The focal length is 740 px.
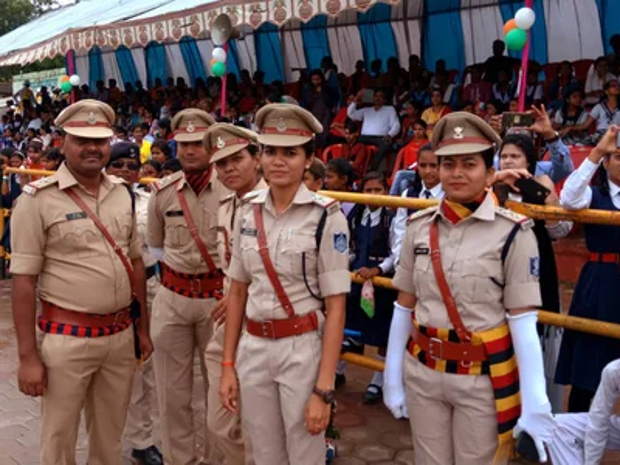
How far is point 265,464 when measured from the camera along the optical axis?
9.26 ft

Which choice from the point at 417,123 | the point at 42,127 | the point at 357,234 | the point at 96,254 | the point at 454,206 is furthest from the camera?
the point at 42,127

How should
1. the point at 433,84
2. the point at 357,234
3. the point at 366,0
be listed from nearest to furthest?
the point at 357,234 < the point at 366,0 < the point at 433,84

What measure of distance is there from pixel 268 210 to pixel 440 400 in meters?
0.95

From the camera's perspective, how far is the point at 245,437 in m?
2.99

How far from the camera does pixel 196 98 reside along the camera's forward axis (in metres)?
14.7

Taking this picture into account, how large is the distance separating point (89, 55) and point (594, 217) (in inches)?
737

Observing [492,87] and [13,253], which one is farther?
[492,87]

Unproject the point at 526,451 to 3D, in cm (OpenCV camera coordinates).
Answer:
(70, 71, 245)

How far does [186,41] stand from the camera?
16625 mm

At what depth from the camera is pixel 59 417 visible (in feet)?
10.4

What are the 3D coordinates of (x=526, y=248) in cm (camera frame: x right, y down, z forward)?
(72, 5, 252)

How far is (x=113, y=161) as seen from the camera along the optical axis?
15.5ft

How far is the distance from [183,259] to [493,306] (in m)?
1.72

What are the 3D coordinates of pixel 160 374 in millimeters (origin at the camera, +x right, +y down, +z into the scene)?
(-768, 728, 3743)

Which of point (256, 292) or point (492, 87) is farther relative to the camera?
point (492, 87)

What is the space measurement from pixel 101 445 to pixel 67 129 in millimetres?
1478

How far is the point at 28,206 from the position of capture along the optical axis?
3.07 meters

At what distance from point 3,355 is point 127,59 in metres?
14.2

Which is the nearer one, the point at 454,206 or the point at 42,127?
the point at 454,206

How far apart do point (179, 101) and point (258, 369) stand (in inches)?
509

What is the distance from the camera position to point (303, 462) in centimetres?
276

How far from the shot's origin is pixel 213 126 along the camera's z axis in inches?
136
